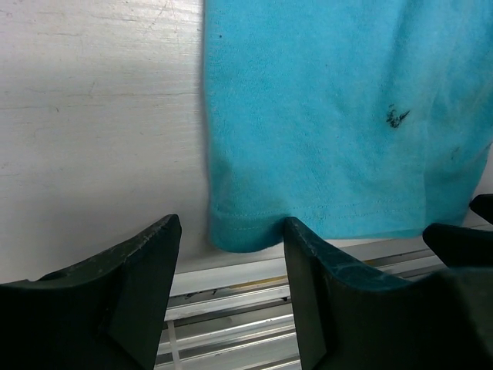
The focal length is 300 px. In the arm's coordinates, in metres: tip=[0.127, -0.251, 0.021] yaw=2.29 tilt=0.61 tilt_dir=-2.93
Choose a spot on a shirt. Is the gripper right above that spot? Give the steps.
Shirt: pixel (347, 116)
Going straight down, the gripper lands at: (228, 220)
Gap right in the picture ≈ 0.063 m
Gap up in the picture ≈ 0.049 m
Picture right, in the arm's axes = (cos(yaw), sin(yaw)) = (cos(2.29), sin(2.29)) = (-0.659, 0.752)
Picture up, in the arm's axes = (-sin(yaw), cos(yaw)) = (-0.752, -0.659)
Move = gap right × picture right + gap up × picture up = 0.063 × (-0.659, 0.752) + 0.049 × (-0.752, -0.659) = (-0.078, 0.015) m
New position = tip + move = (0.127, -0.251) + (-0.078, 0.015) = (0.049, -0.236) m
Distance to move = √((-0.078)² + 0.015²) = 0.079 m
Lined up (within 0.02 m)? 0.079 ≥ 0.02, so no
